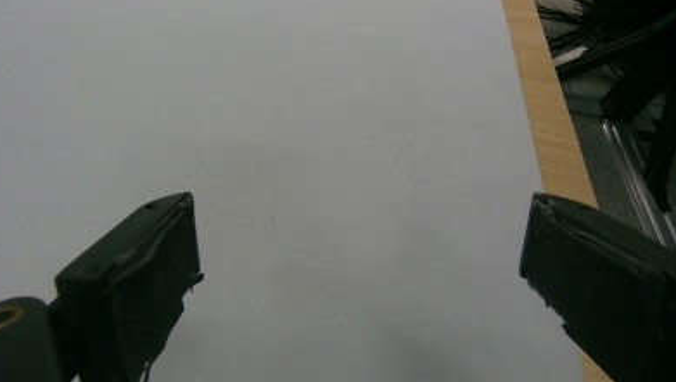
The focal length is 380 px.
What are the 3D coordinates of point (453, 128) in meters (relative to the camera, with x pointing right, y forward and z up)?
(0.059, 0.195, 0.032)

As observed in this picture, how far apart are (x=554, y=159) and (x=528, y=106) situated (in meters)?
0.043

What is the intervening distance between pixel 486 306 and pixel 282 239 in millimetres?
81

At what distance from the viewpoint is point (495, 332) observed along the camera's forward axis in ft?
0.445

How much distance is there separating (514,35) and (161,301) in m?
0.298

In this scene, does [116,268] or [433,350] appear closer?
[116,268]

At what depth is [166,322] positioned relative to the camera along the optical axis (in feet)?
0.250

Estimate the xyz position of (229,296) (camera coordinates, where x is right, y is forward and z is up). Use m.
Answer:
(-0.038, 0.131, -0.037)

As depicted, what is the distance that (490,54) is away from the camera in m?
0.239

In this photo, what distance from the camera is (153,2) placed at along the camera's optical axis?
0.753 feet

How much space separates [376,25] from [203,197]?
16.3cm

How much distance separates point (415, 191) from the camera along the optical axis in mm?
168

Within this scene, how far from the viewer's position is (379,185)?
167 mm

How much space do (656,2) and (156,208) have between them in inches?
64.21

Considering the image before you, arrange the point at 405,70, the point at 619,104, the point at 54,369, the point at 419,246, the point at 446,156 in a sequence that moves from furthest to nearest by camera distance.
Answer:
the point at 619,104, the point at 405,70, the point at 446,156, the point at 419,246, the point at 54,369

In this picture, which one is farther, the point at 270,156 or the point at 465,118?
the point at 465,118

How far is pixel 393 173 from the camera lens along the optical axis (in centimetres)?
17.2

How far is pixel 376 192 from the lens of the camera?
165 mm

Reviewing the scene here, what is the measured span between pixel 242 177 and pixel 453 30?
17.8 centimetres

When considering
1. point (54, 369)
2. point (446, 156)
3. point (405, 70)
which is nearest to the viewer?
point (54, 369)

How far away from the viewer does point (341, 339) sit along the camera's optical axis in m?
0.128

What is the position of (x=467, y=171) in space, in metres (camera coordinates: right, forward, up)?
(0.061, 0.179, 0.009)
